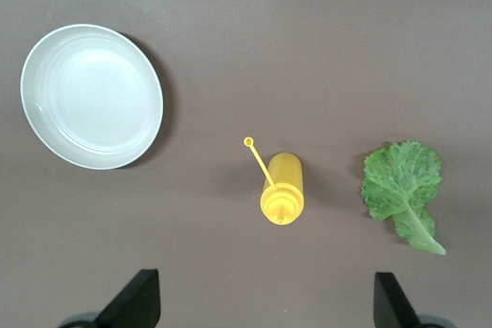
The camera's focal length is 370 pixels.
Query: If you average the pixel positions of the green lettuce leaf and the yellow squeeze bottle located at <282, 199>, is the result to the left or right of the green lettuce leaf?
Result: left
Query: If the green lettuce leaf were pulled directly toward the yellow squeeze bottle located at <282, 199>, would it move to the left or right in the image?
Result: left
